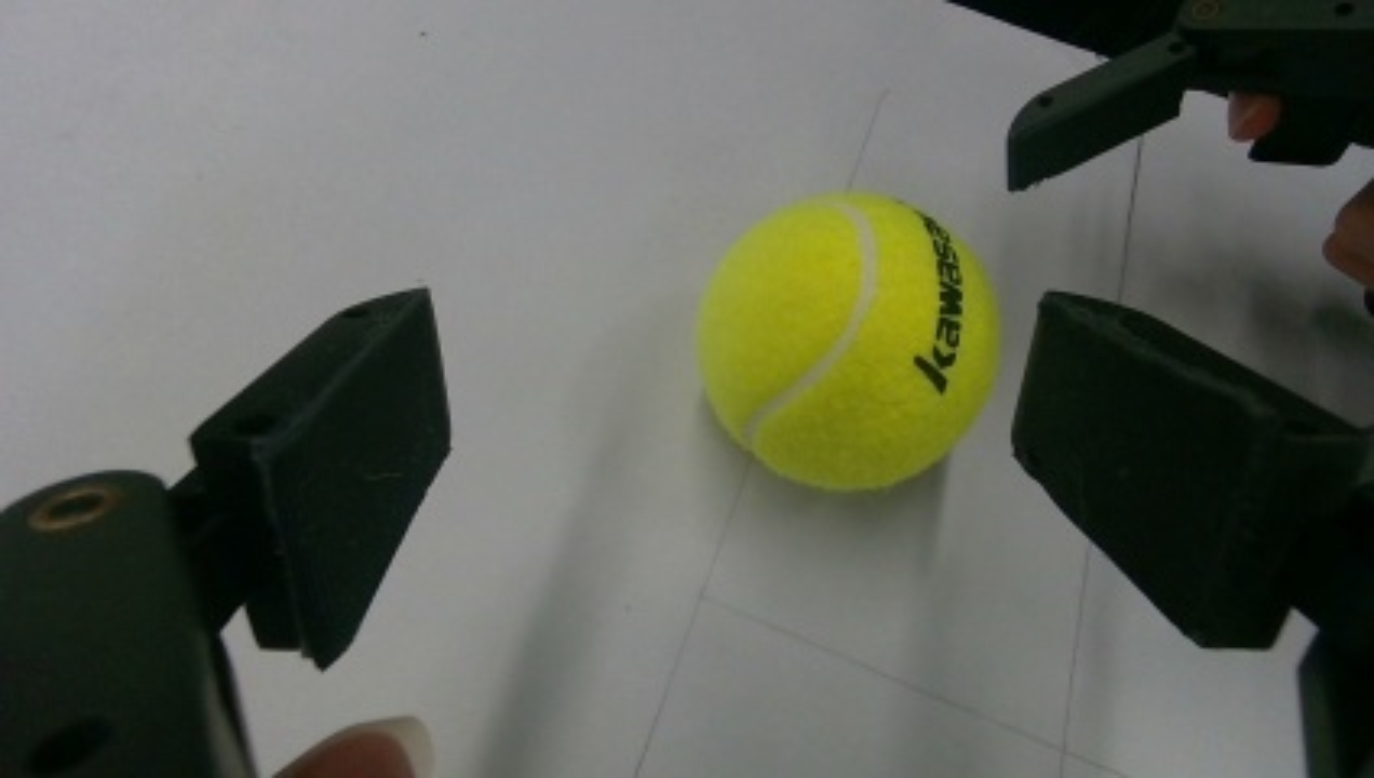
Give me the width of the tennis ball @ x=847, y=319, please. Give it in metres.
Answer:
0.06 metres
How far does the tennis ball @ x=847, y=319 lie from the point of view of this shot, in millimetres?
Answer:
133 millimetres
